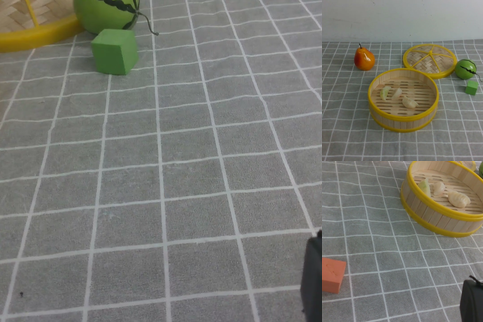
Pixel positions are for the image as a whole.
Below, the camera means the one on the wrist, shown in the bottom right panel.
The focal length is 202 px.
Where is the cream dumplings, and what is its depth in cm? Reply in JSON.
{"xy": [458, 199], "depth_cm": 48.0}
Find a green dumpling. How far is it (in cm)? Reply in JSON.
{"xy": [424, 186], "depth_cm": 46.9}
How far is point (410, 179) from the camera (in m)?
0.45
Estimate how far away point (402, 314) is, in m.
0.32
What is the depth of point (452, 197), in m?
0.48
